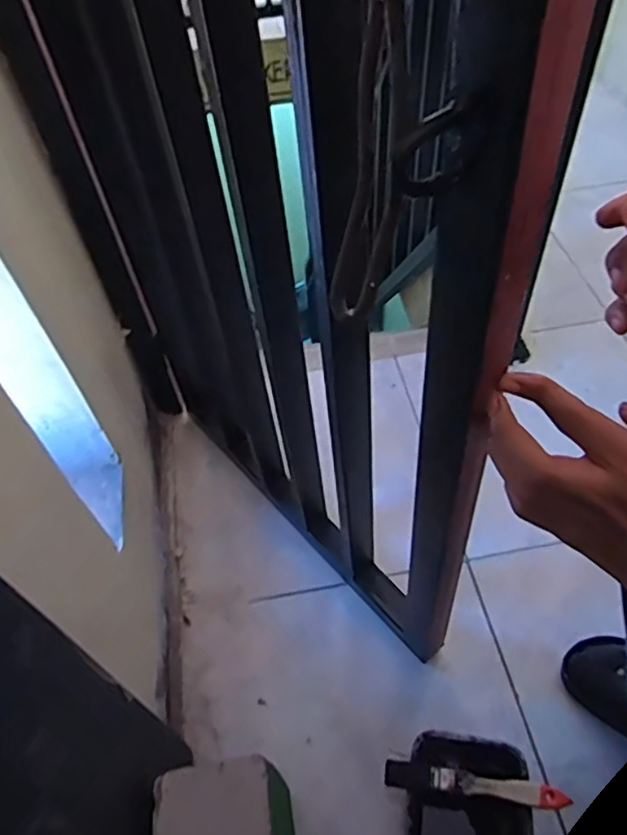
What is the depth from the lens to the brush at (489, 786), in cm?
65.3
